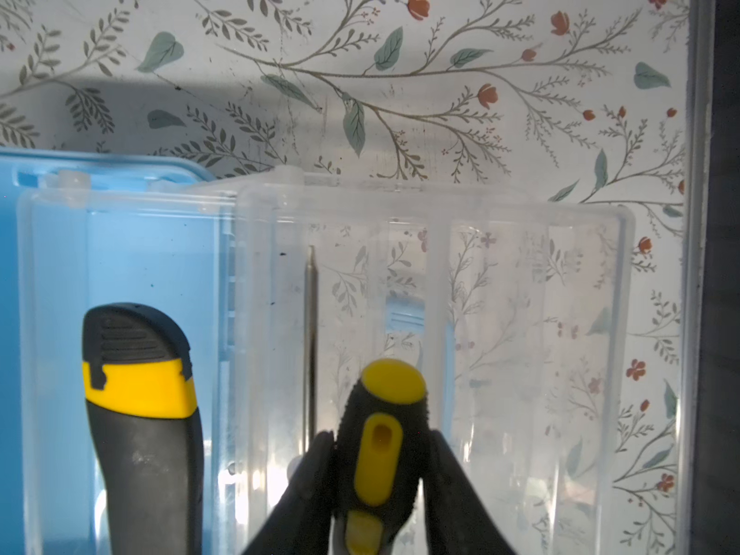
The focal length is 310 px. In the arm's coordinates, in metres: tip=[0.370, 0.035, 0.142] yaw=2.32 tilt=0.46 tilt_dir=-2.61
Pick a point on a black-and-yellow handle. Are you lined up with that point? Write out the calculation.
Black-and-yellow handle: at (135, 348)
Where the gripper would land: (376, 448)
Gap right in the image ≈ -0.091 m
Gap up in the image ≈ 0.021 m
Image right, in the arm's axes = (cos(yaw), sin(yaw)) = (cos(2.32), sin(2.32)) = (-0.681, 0.732)
Image up, in the arm's axes = (-sin(yaw), cos(yaw)) = (-0.732, -0.681)
Move = gap right × image right + gap up × image up = -0.091 × (-0.681, 0.732) + 0.021 × (-0.732, -0.681) = (0.047, -0.081) m
Goal = tip + move = (0.370, 0.035) + (0.047, -0.081) = (0.417, -0.046) m
Distance to move = √(0.047² + (-0.081)²) = 0.094 m
Lined up (within 0.02 m)? 0.094 ≥ 0.02, so no
